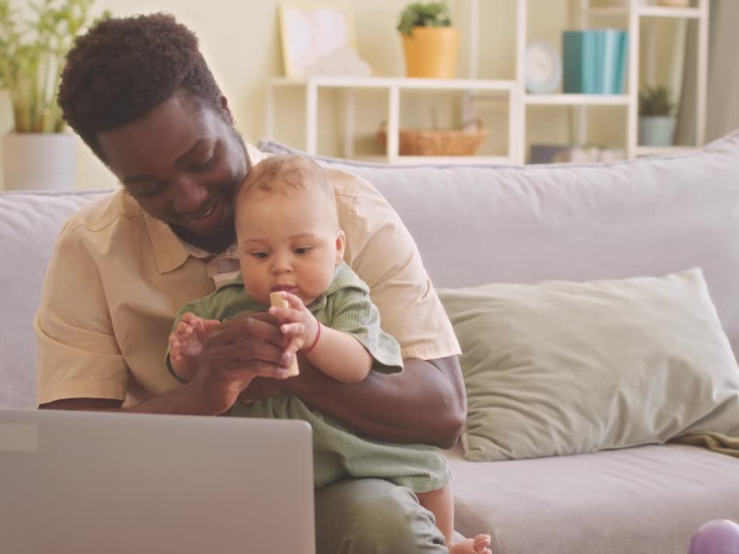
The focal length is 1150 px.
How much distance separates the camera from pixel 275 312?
3.72ft

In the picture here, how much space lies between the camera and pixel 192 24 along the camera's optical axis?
14.1 ft

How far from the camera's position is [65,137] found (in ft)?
12.6

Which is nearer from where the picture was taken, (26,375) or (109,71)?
(109,71)

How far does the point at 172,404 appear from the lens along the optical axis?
1241 mm

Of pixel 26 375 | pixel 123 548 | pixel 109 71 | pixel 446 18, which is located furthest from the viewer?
pixel 446 18

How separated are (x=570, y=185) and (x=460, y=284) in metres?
0.33

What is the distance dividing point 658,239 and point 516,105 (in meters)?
2.29

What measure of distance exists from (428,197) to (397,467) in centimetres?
87

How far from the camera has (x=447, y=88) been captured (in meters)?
4.53

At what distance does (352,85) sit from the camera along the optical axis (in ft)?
13.8

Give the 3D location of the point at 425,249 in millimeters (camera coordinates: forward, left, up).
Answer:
(2073, -100, 49)

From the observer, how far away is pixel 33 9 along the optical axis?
3.97 meters

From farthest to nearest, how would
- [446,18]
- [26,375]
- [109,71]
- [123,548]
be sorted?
[446,18] > [26,375] > [109,71] > [123,548]

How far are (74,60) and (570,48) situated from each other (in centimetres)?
354

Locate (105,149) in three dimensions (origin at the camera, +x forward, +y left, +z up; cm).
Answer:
(129, 30, 14)

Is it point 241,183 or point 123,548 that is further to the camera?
point 241,183

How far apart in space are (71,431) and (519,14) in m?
3.73

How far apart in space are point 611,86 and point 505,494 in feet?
10.4

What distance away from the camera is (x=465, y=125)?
4.58 meters

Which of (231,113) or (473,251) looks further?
(473,251)

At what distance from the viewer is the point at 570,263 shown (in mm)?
2182

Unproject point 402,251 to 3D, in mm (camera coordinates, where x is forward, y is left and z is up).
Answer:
(1438, -42, 31)
